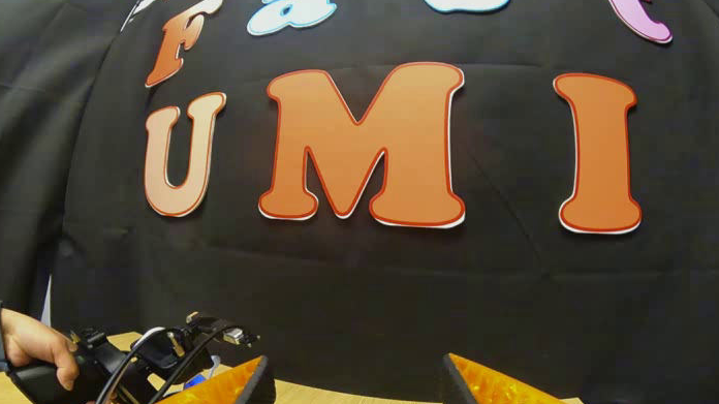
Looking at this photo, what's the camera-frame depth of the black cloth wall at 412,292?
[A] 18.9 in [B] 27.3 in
[A]
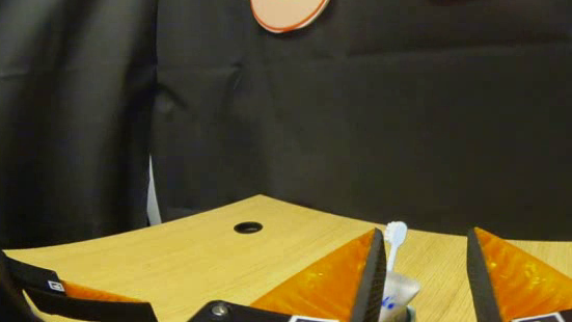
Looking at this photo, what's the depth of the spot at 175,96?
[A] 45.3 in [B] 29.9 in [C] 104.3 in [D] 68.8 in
[B]
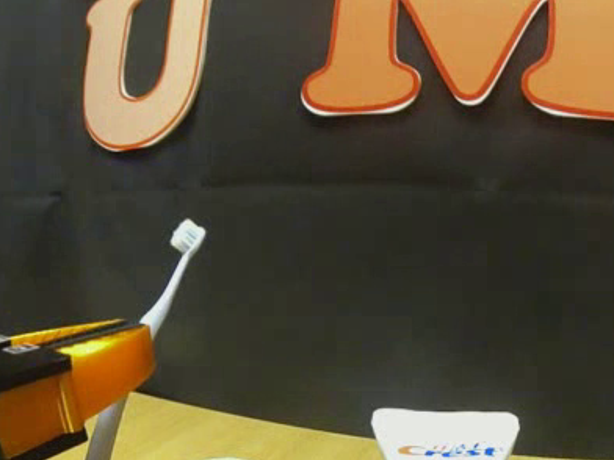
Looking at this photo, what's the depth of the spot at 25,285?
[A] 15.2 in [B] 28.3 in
[B]
